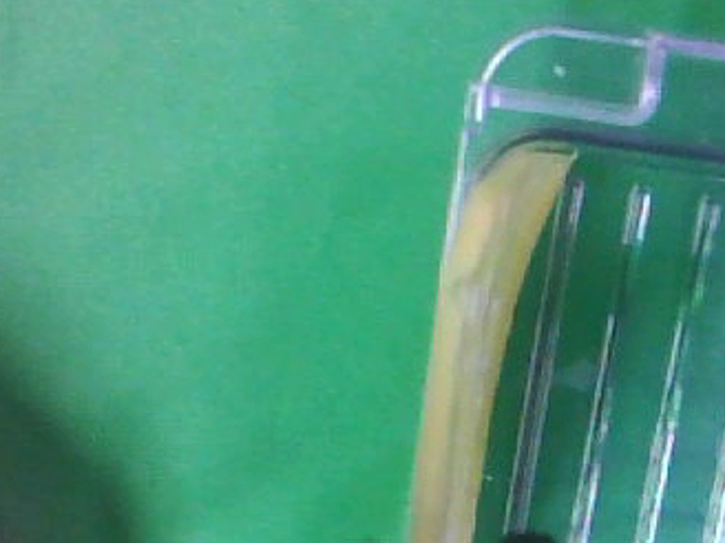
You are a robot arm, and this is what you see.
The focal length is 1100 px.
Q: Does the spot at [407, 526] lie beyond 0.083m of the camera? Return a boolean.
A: True
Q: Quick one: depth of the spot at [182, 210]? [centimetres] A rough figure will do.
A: 18cm.
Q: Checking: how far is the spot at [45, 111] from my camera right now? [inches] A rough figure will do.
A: 7in.
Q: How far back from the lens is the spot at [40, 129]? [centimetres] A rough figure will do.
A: 18cm.
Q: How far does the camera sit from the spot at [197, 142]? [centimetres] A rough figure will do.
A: 18cm.
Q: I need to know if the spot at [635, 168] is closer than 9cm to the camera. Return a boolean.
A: False
